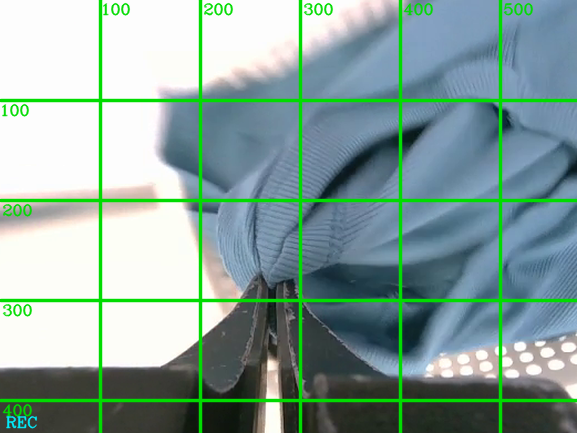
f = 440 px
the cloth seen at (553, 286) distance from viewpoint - 22 centimetres
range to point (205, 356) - 8 centimetres
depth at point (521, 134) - 21 centimetres
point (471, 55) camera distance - 20 centimetres
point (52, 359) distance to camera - 42 centimetres
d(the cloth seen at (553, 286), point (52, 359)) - 43 centimetres
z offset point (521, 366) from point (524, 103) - 5 centimetres
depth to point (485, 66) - 20 centimetres
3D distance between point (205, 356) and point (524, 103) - 19 centimetres
